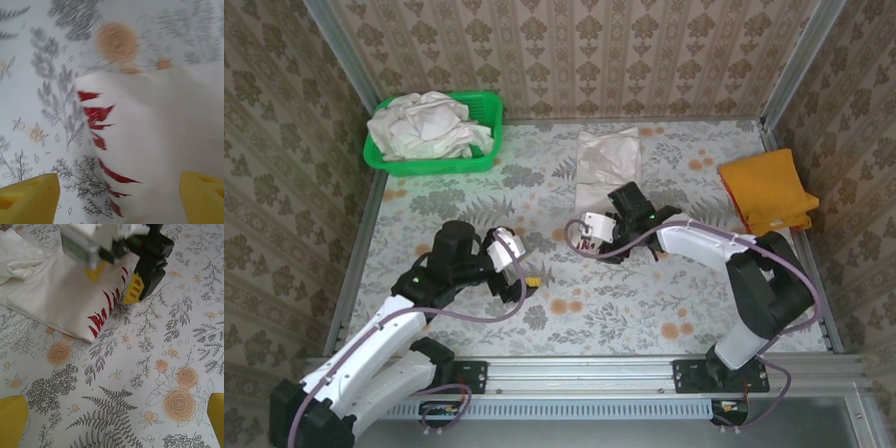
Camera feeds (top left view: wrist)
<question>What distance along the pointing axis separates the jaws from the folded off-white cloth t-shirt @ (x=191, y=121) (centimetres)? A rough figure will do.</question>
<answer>8 centimetres</answer>
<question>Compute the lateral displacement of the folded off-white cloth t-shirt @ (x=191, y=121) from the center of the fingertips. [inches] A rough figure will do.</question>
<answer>3 inches to the right</answer>
